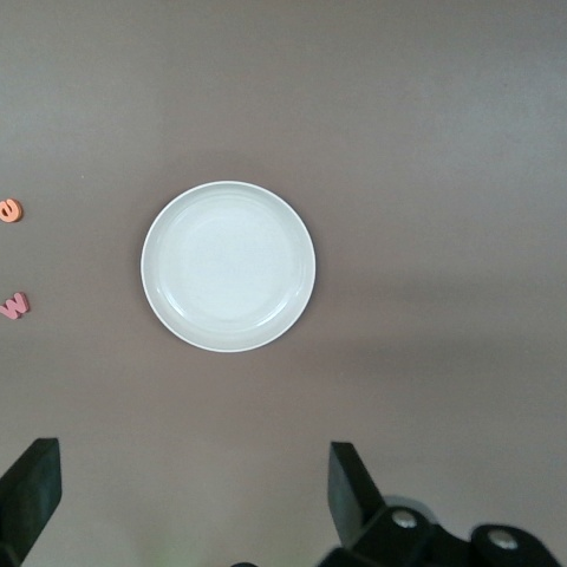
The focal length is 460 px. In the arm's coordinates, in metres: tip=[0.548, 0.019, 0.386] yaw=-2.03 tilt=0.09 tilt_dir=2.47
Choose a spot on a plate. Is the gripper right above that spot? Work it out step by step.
Plate: pixel (229, 253)
Where the gripper would land: (221, 270)
Offset right in the picture: about 0.009 m
Offset up in the picture: about 0.020 m
Picture right, in the arm's axes = (cos(yaw), sin(yaw)) = (cos(-2.03), sin(-2.03)) = (-0.443, -0.896)
Picture up, in the arm's axes = (-sin(yaw), cos(yaw)) = (0.896, -0.443)
Move = offset right * picture right + offset up * picture up = 0.009 * (-0.443, -0.896) + 0.020 * (0.896, -0.443) = (0.014, -0.017) m
New position = tip + move = (0.548, 0.019) + (0.014, -0.017) = (0.562, 0.002) m
Distance to move = sqrt(0.014^2 + (-0.017)^2) = 0.022 m
Lined up (within 0.02 m)? 0.022 >= 0.02, so no
